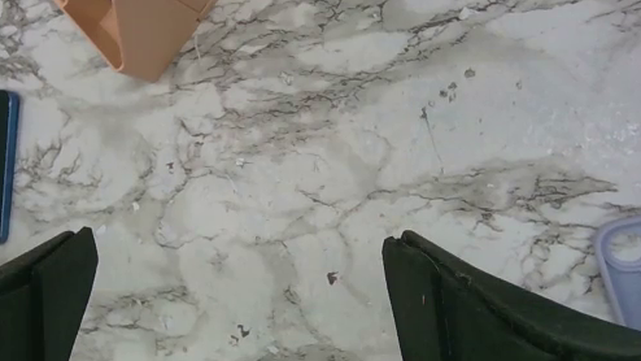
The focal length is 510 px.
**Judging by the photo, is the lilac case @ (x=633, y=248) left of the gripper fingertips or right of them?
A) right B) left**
A

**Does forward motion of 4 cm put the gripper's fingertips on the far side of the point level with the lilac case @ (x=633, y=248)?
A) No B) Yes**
A

